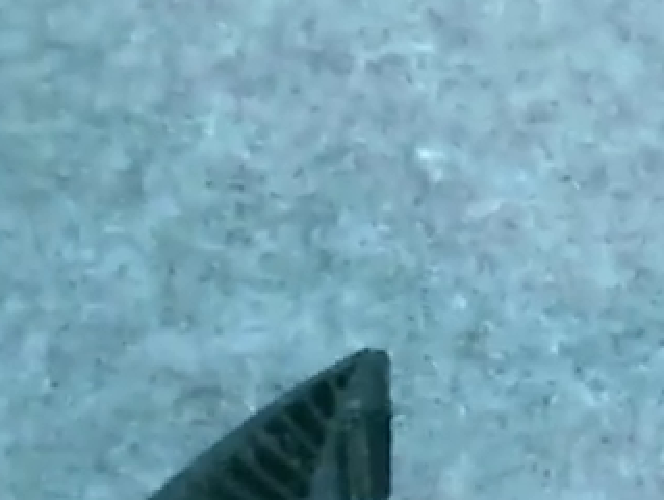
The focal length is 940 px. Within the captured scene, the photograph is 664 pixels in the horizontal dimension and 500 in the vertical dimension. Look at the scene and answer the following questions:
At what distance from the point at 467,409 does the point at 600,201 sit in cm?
3.4

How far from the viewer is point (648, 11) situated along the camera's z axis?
4.91 inches

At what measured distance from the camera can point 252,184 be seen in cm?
12.9

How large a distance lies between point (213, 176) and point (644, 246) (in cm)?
6.0

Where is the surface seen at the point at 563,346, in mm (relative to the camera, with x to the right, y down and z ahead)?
(31, 13, 126)

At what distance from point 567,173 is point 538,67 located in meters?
0.015

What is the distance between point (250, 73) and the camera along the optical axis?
0.422ft

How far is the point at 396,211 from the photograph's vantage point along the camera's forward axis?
12.7 centimetres

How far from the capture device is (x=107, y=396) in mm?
131

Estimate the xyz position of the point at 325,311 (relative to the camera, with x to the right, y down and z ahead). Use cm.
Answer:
(-0.1, 0.8, 12.8)

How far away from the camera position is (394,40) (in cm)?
12.7

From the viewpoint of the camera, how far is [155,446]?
0.429 feet

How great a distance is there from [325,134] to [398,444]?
0.141ft

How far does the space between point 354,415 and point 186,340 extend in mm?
31

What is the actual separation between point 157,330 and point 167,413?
1.1cm

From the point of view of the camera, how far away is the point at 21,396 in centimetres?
13.2

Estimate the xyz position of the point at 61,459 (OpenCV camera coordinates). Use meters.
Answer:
(-0.035, 0.027, 0.132)

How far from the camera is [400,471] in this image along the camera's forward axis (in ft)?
0.421
